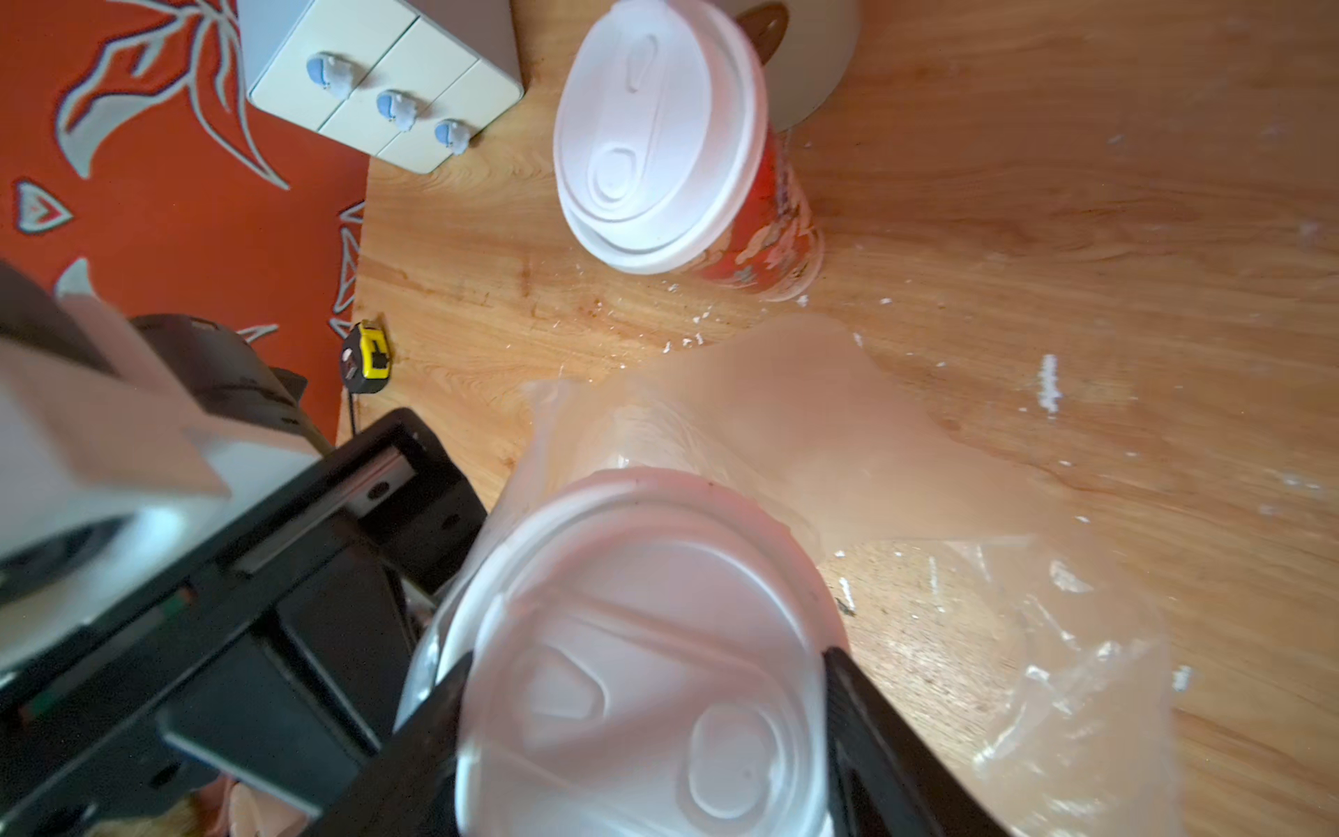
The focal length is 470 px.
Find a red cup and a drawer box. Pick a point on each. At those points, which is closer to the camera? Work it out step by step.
Red cup: pixel (681, 160), depth: about 15.8 cm
Drawer box: pixel (383, 81), depth: about 40.4 cm
Comparison: 15.8 < 40.4
Closer to the camera: red cup
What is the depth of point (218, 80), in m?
0.515
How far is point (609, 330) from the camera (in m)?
0.403
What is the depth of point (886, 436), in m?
0.287
